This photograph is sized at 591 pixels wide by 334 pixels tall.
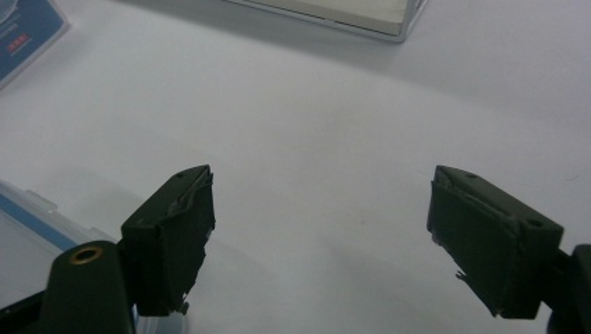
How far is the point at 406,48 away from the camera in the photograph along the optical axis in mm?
225

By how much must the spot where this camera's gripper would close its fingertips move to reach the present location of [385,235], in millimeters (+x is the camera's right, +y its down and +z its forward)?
(37, 29, 41)

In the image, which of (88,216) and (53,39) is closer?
(88,216)

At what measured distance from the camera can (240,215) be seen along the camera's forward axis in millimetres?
167

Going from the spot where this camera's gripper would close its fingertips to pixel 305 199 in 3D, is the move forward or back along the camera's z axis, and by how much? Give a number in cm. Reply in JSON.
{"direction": "forward", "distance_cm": 5.5}

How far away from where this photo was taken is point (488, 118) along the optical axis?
0.607 feet

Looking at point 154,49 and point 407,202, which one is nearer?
point 407,202

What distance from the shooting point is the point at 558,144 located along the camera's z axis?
0.564ft

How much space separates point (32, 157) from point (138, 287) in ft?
0.65

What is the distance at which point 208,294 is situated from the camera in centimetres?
14.6

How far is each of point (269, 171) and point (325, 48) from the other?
0.379ft

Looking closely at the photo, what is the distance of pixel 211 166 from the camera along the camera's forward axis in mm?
185

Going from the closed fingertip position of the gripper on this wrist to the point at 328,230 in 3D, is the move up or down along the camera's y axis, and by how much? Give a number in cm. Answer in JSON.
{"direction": "down", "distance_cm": 2.7}

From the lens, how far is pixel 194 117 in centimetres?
20.8

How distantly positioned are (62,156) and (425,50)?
264mm

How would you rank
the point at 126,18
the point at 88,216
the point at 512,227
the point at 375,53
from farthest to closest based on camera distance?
1. the point at 126,18
2. the point at 375,53
3. the point at 88,216
4. the point at 512,227

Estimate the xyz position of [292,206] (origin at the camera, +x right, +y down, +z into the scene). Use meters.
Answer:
(-0.002, 0.022, 0.166)

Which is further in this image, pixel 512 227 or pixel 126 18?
pixel 126 18

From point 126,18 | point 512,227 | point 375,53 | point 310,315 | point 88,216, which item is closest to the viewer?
point 512,227

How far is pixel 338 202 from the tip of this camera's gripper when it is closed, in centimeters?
5.6

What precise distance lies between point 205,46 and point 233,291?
194 mm

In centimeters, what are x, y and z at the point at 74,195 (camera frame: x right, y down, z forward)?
(-13.4, 1.8, 18.3)

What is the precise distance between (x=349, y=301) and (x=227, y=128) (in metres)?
0.13

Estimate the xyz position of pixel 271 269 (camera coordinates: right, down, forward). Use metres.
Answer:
(-0.012, 0.051, 0.150)

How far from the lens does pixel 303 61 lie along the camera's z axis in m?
0.23

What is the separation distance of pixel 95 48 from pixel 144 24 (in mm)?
47

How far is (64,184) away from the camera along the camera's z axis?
18.8 cm
